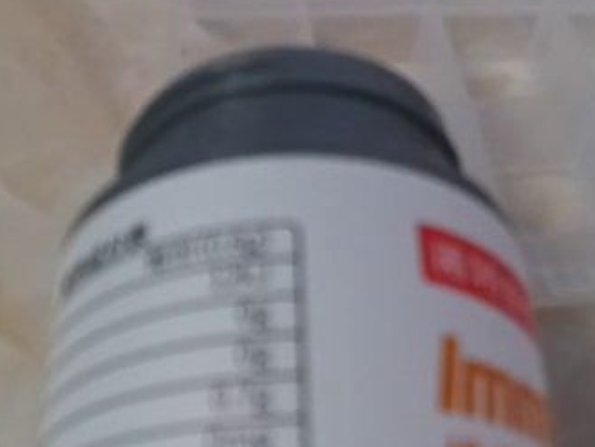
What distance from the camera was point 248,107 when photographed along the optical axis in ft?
0.299

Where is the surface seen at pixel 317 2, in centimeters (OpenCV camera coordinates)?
(0.4, -4.8, 19.6)

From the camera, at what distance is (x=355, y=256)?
0.250ft

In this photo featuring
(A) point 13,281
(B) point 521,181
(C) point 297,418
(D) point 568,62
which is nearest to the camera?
(C) point 297,418

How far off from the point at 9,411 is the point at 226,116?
7.1 cm

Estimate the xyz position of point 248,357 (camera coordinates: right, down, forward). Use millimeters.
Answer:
(-4, 10, 71)

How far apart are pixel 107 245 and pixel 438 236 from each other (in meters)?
0.030

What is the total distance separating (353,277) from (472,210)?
1.8cm

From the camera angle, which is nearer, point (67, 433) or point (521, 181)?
point (67, 433)

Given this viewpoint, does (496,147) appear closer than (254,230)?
No

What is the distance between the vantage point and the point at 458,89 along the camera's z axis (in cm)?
18.4

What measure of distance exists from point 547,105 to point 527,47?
0.056 feet

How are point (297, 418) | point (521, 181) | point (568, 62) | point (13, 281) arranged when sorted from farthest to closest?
point (568, 62)
point (521, 181)
point (13, 281)
point (297, 418)

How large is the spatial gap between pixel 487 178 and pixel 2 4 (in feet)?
0.352

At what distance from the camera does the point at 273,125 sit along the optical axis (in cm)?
8.7

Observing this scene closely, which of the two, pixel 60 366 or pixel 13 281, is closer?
pixel 60 366

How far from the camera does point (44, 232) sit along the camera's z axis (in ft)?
0.513

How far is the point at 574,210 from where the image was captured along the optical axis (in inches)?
6.62

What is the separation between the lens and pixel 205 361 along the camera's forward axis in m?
0.071

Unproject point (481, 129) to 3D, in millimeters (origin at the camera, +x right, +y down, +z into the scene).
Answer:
(36, -18, 178)

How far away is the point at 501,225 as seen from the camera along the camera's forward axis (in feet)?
0.304

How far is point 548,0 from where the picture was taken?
20.3 centimetres

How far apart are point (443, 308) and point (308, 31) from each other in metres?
0.123
